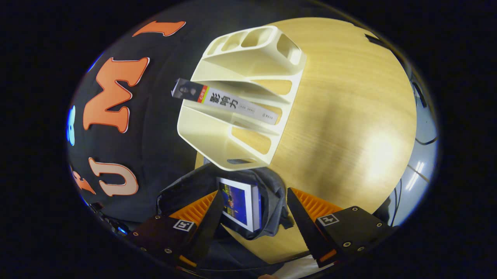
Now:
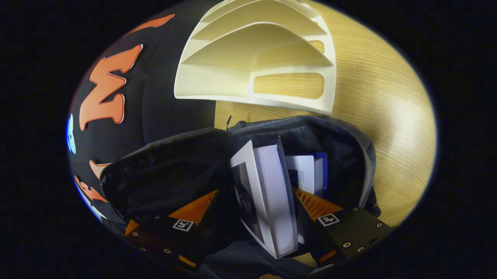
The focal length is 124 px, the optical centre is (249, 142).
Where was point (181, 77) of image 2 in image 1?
[183, 115]
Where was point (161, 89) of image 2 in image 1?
[161, 108]
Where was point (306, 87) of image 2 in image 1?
[259, 143]
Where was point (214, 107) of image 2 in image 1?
hidden
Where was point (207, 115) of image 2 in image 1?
hidden
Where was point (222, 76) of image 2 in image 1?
[212, 119]
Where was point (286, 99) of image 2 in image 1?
[247, 146]
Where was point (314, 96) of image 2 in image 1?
[261, 150]
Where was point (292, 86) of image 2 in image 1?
[252, 139]
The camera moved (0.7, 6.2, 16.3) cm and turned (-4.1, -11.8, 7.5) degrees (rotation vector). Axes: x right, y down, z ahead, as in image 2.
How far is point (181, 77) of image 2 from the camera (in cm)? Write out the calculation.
In image 1: (183, 115)
Lens distortion: too large to triangulate
Estimated depth ≈ 18.3 cm
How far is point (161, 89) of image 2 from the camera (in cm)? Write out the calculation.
In image 1: (161, 108)
Lens distortion: too large to triangulate
Estimated depth ≈ 32.8 cm
